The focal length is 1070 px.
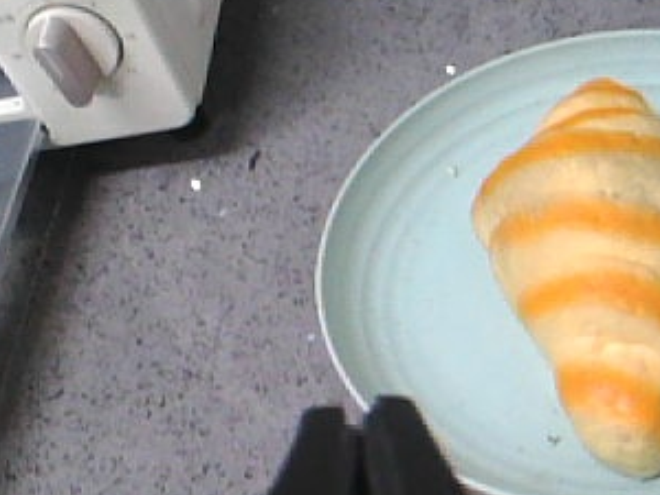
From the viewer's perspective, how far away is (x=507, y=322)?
36.4 cm

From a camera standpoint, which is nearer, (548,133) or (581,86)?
(548,133)

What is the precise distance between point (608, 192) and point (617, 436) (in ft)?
0.245

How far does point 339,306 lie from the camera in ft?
1.211

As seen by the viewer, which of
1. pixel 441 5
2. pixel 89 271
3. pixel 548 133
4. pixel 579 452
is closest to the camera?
pixel 579 452

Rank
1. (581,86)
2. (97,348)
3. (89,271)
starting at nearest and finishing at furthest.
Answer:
(581,86) → (97,348) → (89,271)

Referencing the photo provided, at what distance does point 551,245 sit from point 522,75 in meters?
0.109

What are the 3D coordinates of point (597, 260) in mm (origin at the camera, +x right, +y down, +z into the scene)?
(80, 4, 320)

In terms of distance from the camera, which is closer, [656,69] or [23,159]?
[656,69]

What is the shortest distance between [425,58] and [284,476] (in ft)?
1.281

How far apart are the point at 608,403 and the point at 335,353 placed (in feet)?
0.286

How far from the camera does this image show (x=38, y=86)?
16.86 inches

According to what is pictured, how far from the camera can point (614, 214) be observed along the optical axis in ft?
1.065

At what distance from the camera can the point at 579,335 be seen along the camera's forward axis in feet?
1.040

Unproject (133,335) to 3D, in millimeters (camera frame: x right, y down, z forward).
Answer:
(-74, 33, 414)

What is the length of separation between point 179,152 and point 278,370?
0.135 m

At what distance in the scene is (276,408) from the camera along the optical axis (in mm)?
374

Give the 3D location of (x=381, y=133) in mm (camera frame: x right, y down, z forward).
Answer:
(20, -43, 404)

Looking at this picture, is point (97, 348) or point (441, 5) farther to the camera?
point (441, 5)

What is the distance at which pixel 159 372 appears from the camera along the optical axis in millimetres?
398

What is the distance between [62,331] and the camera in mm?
426

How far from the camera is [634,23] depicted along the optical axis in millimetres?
445

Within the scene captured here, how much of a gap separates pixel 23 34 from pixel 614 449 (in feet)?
0.854
